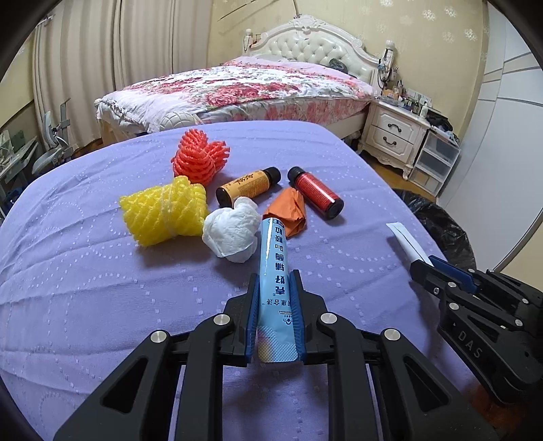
For this image, is the camera closer to the spot at (402, 76) or not, when compared with the yellow label @ (245, 187)? Yes or no?

No

the depth at the lilac quilted cloth @ (101, 288)? [centimetres] Digits only.

12.3

Let me know the depth of the red-labelled vial @ (315, 195). [centimetres] Digits only.

19.8

